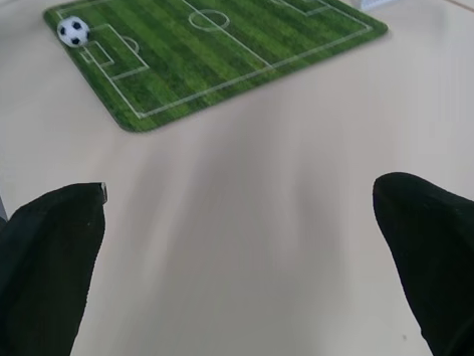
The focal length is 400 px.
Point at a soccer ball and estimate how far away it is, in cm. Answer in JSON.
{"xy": [73, 31], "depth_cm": 30.6}
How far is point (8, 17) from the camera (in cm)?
35.5
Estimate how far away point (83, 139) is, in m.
0.240
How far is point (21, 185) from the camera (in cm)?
21.4
